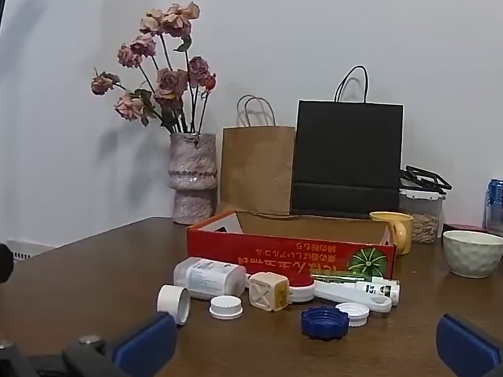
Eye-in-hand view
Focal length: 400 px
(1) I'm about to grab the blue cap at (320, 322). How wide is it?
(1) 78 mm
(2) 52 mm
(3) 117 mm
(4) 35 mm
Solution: 2
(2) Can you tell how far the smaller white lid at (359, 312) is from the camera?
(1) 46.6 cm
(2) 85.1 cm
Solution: 1
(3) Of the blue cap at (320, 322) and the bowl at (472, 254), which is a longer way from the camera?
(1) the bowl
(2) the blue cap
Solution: 1
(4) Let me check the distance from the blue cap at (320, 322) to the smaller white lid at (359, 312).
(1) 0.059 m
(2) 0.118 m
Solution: 1
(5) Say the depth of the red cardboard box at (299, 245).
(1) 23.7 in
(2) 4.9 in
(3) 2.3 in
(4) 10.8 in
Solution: 1
